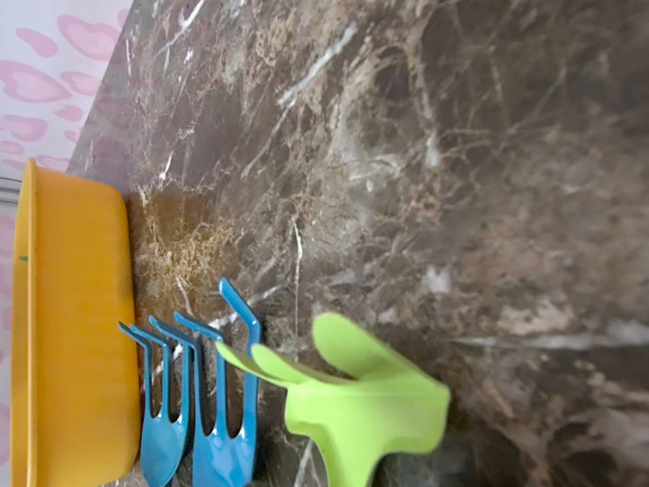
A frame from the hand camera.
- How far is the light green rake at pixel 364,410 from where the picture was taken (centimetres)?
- 11.4 cm.
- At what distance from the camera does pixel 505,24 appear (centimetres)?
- 9.7 cm.
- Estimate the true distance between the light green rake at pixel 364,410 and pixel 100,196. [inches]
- 11.6 in.
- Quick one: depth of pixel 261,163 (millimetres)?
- 180 mm.
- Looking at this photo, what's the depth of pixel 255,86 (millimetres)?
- 190 mm.
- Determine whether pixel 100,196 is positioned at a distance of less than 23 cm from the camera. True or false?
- False.
